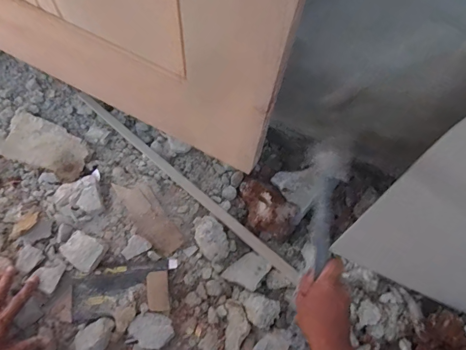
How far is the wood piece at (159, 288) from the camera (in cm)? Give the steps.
Opposite edges: (156, 271), (159, 312)
Physical size ≈ 7.2 cm
Size in the image = √((159 − 156)² + (312 − 271)²) = 41 px
Focal length ≈ 360 px
Depth = focal length × physical size / size in the image = 360 × 7.2 / 41 = 63.2 cm
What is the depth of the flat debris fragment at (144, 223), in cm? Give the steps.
Opposite edges: (116, 184), (167, 256)
Physical size ≈ 16.5 cm
Size in the image = √((167 − 116)² + (256 − 184)²) = 88 px
Depth = focal length × physical size / size in the image = 360 × 16.5 / 88 = 67.5 cm
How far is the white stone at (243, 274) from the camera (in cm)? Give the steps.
Opposite edges: (253, 252), (231, 282)
Physical size ≈ 7.0 cm
Size in the image = √((253 − 231)² + (282 − 252)²) = 37 px
Depth = focal length × physical size / size in the image = 360 × 7.0 / 37 = 68.1 cm
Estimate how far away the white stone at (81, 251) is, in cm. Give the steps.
Opposite edges: (69, 238), (97, 265)
Physical size ≈ 6.9 cm
Size in the image = √((97 − 69)² + (265 − 238)²) = 39 px
Depth = focal length × physical size / size in the image = 360 × 6.9 / 39 = 63.7 cm
